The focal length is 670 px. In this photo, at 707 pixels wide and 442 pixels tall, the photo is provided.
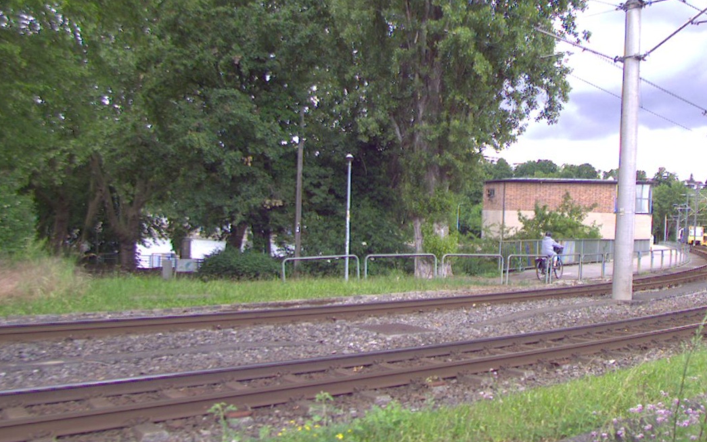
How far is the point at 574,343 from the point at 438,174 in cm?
1277

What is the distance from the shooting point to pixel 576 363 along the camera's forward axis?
24.4 feet

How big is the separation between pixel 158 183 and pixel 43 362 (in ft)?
67.4

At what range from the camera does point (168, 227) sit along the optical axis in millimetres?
27136

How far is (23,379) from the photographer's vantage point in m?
7.11

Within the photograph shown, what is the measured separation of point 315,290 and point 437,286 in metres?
3.52

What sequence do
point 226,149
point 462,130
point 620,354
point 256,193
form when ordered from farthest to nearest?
point 226,149
point 256,193
point 462,130
point 620,354

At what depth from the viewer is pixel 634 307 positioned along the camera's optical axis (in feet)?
44.4

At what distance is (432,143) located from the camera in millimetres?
20805

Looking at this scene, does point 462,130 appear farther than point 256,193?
No

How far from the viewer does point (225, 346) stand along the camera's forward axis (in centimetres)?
869

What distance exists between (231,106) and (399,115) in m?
5.26

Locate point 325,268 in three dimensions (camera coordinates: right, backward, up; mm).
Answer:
(-950, -24264, -1636)

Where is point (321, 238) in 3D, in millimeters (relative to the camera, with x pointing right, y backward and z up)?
(-1091, -24456, -618)

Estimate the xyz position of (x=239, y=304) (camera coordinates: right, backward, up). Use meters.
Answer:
(-2.17, -13.29, -1.57)

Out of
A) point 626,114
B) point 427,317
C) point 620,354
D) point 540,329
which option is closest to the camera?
point 620,354

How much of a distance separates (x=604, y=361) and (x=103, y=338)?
243 inches

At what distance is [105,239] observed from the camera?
55510mm

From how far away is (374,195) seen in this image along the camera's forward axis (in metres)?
25.7

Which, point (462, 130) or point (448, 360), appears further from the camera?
point (462, 130)

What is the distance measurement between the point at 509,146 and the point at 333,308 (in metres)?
14.2

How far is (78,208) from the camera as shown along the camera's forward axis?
193ft

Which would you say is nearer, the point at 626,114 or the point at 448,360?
the point at 448,360
